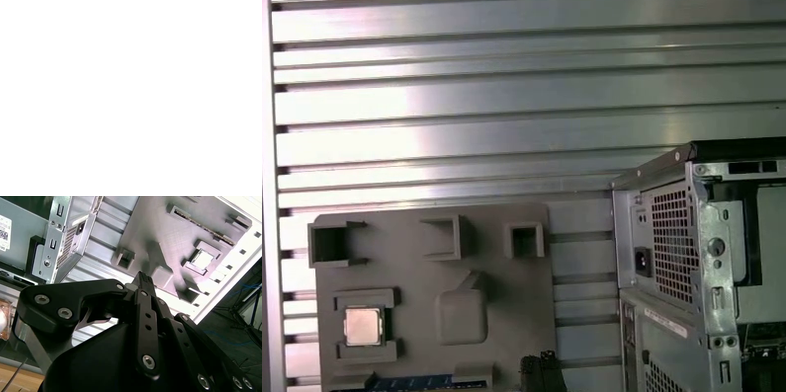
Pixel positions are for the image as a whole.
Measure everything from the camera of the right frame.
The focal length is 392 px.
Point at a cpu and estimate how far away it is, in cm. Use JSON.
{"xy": [363, 326], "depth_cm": 34.7}
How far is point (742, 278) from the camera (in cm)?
20.5
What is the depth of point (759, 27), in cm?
38.6
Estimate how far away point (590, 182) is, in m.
0.38
